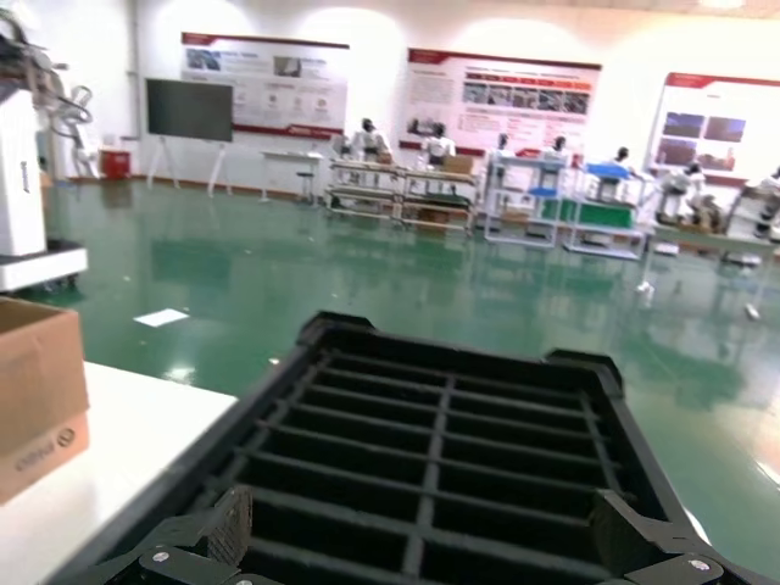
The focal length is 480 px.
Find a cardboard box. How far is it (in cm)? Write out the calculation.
Location: (44, 405)
Endpoints: (44, 306), (44, 474)
Size in the image = 474 − 306 = 168 px
True size ≈ 17.3 cm
Depth = focal length × true size / size in the image = 480 × 17.3 / 168 = 49.4 cm
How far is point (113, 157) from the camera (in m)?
6.446
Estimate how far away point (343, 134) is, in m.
6.406
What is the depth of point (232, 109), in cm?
630.8
